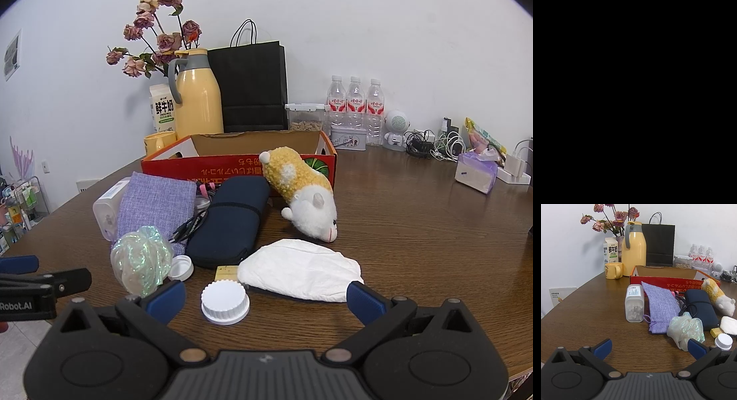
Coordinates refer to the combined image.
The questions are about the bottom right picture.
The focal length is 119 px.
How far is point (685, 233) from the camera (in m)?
0.69
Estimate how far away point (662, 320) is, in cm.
24.2
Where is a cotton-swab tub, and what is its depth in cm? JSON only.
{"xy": [634, 303], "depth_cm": 24.8}
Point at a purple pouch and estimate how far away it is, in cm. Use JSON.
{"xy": [661, 306], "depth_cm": 25.7}
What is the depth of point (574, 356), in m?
0.08
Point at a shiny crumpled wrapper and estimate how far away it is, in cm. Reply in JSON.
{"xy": [686, 330], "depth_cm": 18.4}
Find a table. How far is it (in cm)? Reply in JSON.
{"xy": [587, 306], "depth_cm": 33.1}
